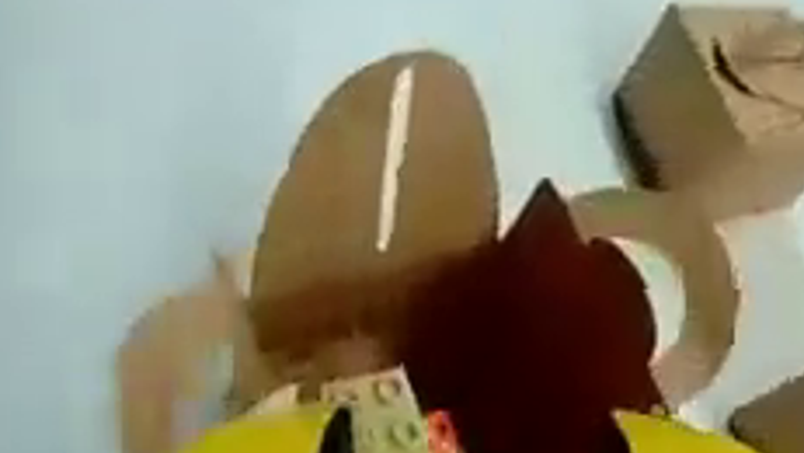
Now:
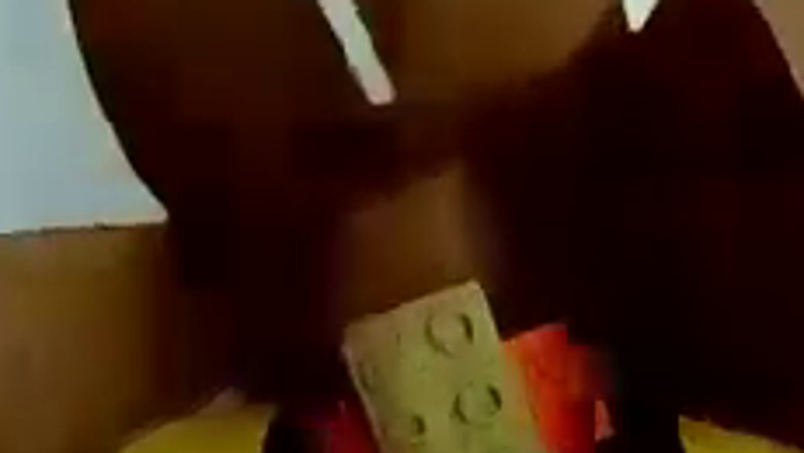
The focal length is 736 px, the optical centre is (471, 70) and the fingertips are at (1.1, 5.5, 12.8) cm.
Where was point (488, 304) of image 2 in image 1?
[408, 380]
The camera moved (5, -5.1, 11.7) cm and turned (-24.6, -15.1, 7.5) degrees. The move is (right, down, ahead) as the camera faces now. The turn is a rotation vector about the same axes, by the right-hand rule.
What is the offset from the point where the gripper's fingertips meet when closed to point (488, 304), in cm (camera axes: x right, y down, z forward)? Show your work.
In image 1: (408, 380)
Lens distortion: too large to triangulate
Depth ~ 13.7 cm
Right of the camera = (x - centre x) * depth / focal length = (488 - 471) * 13.7 / 736 = 0.3 cm
Down from the camera = (y - centre y) * depth / focal length = (304 - 70) * 13.7 / 736 = 4.4 cm
Offset = (right, down, depth) - fingertips = (0.3, 4.4, 13.7) - (1.1, 5.5, 12.8) = (-0.8, -1.1, 0.9) cm
Between the fingers? maybe
